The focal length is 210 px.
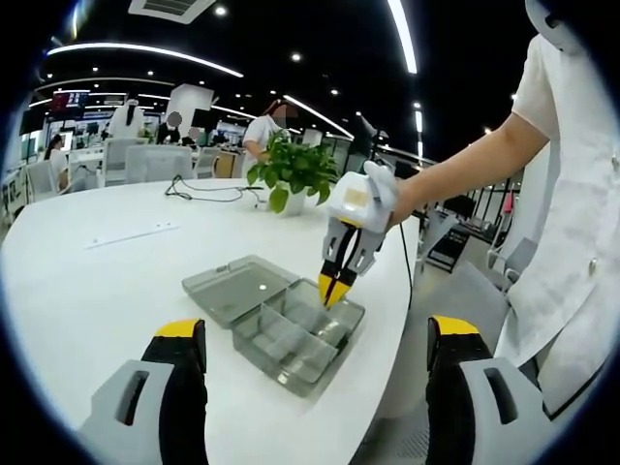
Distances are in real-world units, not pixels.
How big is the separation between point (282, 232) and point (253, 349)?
451 millimetres

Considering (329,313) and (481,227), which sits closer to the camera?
(329,313)

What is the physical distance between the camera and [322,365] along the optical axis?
0.622ft

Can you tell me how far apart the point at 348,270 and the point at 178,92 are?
19.335ft

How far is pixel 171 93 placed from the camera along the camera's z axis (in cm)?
336.5

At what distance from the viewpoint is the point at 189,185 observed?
0.867 metres

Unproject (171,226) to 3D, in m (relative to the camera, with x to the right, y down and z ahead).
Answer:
(-0.383, -0.013, 0.453)

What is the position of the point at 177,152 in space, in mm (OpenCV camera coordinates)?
(-808, -464, 944)

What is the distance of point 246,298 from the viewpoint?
27.3 centimetres

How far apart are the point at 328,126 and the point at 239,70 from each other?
9.671ft

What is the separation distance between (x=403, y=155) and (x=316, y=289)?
5645 mm

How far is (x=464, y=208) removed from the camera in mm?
2687

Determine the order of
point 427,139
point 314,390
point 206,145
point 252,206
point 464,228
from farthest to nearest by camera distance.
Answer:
1. point 427,139
2. point 206,145
3. point 464,228
4. point 252,206
5. point 314,390

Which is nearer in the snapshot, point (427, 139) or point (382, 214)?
point (382, 214)

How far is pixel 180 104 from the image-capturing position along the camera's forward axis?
356.5 centimetres

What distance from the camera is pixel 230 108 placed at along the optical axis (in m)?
4.669

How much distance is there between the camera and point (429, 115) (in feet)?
11.503
